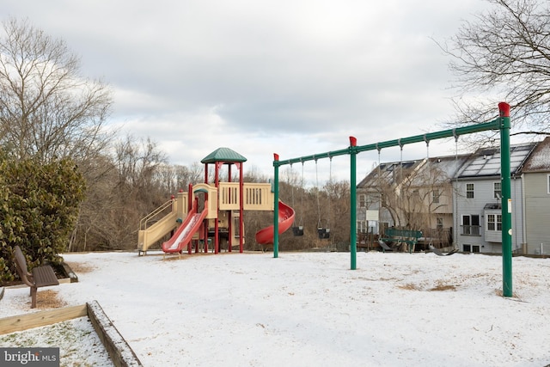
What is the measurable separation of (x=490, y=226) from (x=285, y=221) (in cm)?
1750

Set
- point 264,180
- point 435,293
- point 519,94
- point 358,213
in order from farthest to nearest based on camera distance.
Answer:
point 264,180 > point 358,213 > point 519,94 > point 435,293

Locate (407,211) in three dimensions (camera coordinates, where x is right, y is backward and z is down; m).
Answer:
(8.66, -25.02, 1.79)

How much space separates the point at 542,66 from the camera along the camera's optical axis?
32.9ft

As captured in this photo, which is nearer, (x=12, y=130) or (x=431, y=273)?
(x=431, y=273)

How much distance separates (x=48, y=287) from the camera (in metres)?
7.69

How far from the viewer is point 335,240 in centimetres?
3525

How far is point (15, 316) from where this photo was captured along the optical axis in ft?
15.6

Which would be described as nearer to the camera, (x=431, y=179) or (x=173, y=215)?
(x=173, y=215)

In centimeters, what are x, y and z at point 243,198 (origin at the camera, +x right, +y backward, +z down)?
(-118, -1445, 58)

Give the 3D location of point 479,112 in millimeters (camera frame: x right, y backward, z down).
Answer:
(5711, -10727, -1996)

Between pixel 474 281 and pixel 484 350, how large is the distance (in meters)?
3.99

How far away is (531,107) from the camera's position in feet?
34.5

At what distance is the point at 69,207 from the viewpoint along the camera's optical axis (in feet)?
30.1

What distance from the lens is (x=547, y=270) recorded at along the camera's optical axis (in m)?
8.82

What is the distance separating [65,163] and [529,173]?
84.1ft

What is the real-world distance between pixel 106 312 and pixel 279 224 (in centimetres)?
1037

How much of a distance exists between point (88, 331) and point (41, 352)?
0.76 m

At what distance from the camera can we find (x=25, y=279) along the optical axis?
19.9ft

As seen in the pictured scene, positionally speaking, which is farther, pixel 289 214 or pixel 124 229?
pixel 124 229

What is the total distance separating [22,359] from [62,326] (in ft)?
3.49

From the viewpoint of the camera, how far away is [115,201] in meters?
26.2

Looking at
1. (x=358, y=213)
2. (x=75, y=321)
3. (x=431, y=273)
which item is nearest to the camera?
(x=75, y=321)
